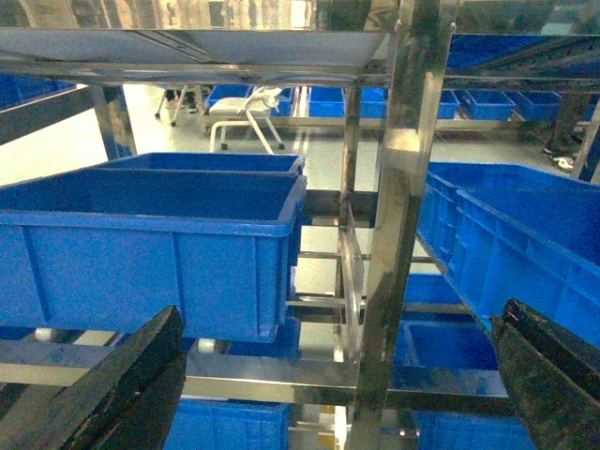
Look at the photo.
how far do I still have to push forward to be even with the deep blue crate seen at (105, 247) Still 0.315 metres.
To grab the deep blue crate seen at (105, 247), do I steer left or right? Left!
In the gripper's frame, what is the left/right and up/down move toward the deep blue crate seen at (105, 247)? Shift 0.255 metres to the left and 0.182 metres down.
